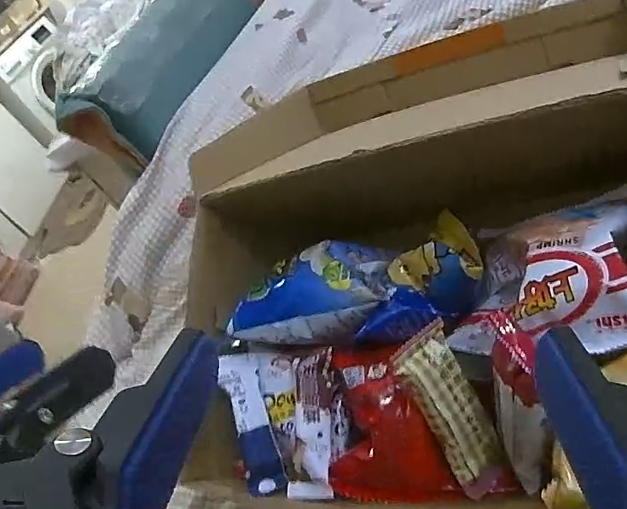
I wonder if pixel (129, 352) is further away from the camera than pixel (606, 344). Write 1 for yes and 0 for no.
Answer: 1
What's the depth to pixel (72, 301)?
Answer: 180.6cm.
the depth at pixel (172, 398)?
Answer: 9.8cm.
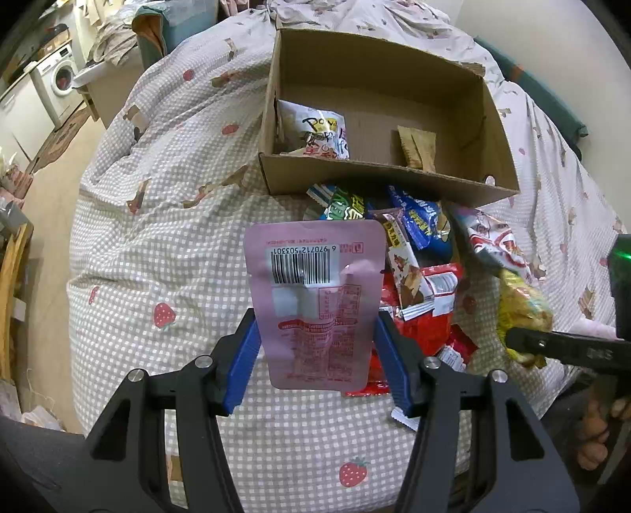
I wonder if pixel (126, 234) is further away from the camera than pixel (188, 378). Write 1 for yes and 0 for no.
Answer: 1
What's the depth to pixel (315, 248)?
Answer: 9.7cm.
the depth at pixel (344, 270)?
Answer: 10.0cm.
